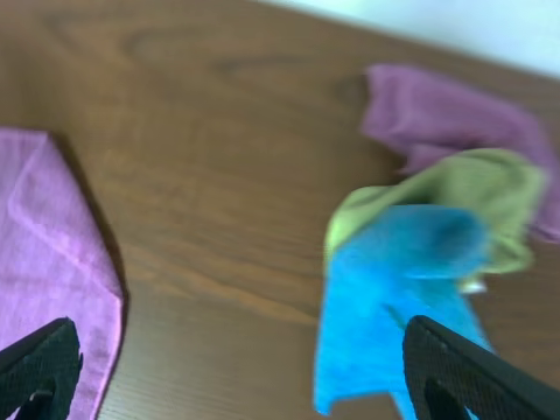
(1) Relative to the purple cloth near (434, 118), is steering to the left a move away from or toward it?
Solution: Away from
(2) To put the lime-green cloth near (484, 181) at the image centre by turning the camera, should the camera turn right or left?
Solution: Right
